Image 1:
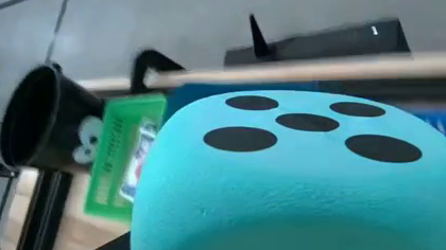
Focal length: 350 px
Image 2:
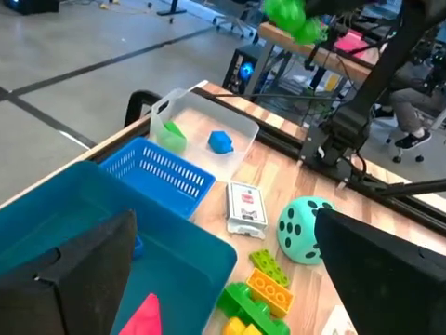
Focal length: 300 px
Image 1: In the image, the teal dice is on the right.
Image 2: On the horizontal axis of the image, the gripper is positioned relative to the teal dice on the left.
